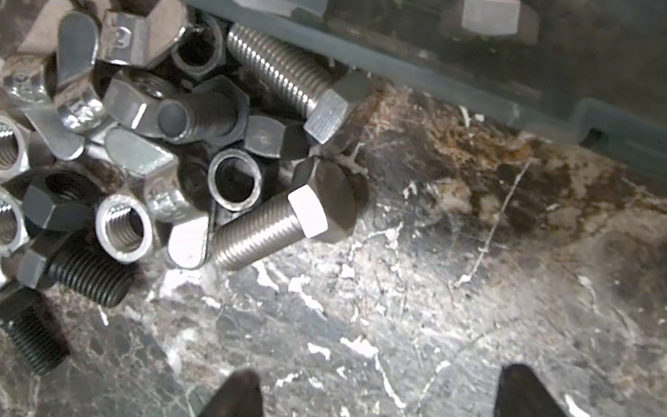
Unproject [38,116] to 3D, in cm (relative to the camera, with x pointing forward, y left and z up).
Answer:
(18.1, 10.7, 3.3)

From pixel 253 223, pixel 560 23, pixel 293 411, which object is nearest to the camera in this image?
pixel 560 23

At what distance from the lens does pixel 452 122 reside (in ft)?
0.486

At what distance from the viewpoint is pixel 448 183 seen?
0.154 metres

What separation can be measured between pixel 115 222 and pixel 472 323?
0.133 meters

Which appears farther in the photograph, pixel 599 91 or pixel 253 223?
pixel 253 223

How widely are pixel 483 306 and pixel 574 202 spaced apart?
0.044 metres

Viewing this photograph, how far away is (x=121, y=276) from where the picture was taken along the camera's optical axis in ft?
0.633

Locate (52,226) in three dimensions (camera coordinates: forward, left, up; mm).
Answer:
(182, 99, -4)

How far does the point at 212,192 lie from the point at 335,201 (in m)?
0.045

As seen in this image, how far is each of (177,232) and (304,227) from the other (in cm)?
5.8

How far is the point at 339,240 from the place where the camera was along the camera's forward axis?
6.14 inches

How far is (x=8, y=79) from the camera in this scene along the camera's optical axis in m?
0.175

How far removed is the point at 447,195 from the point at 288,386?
0.090m

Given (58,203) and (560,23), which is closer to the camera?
(560,23)

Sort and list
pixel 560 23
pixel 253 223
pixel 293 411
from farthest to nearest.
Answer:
pixel 293 411 > pixel 253 223 > pixel 560 23

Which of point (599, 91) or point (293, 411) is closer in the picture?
point (599, 91)

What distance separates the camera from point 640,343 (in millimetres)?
147

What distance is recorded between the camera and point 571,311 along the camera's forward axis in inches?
5.95

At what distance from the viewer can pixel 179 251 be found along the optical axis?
0.184 metres

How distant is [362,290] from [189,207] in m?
0.065

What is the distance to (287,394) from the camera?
0.625 feet

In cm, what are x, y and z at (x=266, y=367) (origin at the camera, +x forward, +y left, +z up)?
(19.1, 2.4, -5.4)
